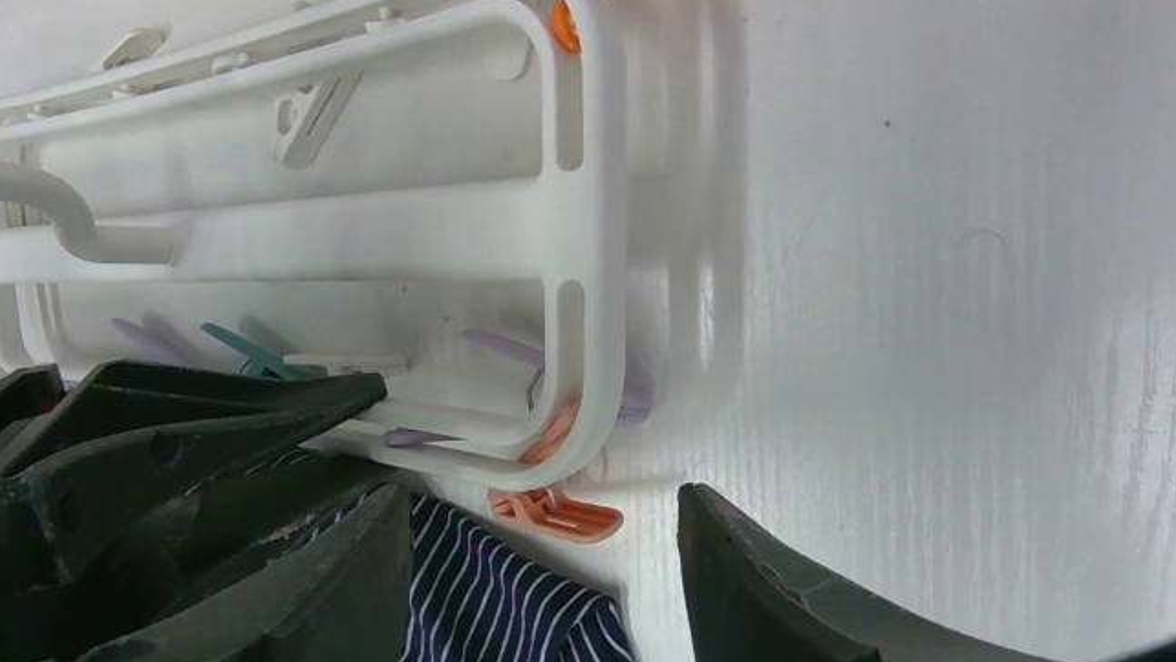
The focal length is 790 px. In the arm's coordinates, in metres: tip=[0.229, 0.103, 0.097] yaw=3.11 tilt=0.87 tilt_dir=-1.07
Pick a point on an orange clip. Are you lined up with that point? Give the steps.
Orange clip: at (562, 8)
Going straight down, the gripper lands at: (712, 419)
Offset right in the picture ≈ -0.022 m
Offset up in the picture ≈ 0.102 m
Picture right, in the arm's axes = (cos(yaw), sin(yaw)) = (cos(3.11), sin(3.11)) = (-1.000, 0.032)
Picture up, in the arm's axes = (-sin(yaw), cos(yaw)) = (-0.032, -1.000)
Move = offset right * picture right + offset up * picture up = -0.022 * (-1.000, 0.032) + 0.102 * (-0.032, -1.000) = (0.019, -0.103) m
New position = tip + move = (0.229, 0.103) + (0.019, -0.103) = (0.248, 0.000) m
Distance to move = sqrt(0.019^2 + (-0.103)^2) = 0.105 m
Lined up (within 0.02 m)? 0.105 >= 0.02, so no
